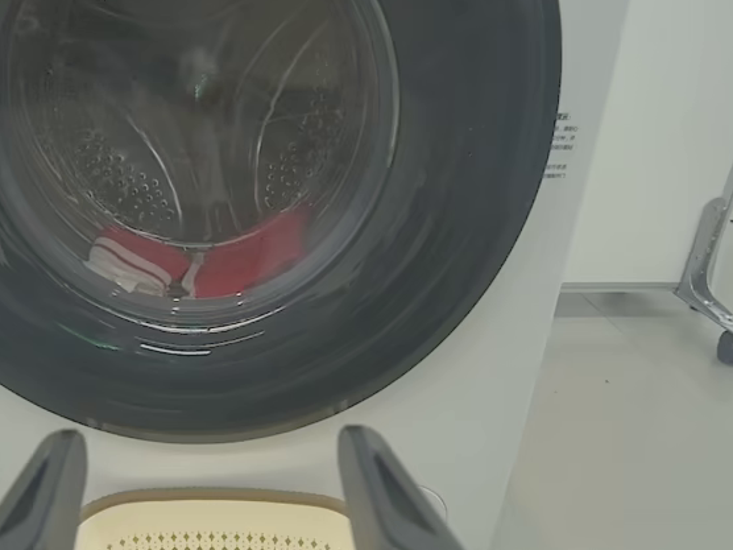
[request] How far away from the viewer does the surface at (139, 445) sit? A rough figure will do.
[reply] 55 cm
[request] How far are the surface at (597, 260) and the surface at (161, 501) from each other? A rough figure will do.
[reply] 99 cm
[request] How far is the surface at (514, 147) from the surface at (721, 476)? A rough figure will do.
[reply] 70 cm
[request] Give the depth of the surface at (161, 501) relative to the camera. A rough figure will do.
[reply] 56 cm
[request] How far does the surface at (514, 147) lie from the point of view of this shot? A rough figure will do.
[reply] 47 cm
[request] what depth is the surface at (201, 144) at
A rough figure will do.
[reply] 54 cm
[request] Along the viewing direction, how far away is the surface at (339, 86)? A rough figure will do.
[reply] 50 cm
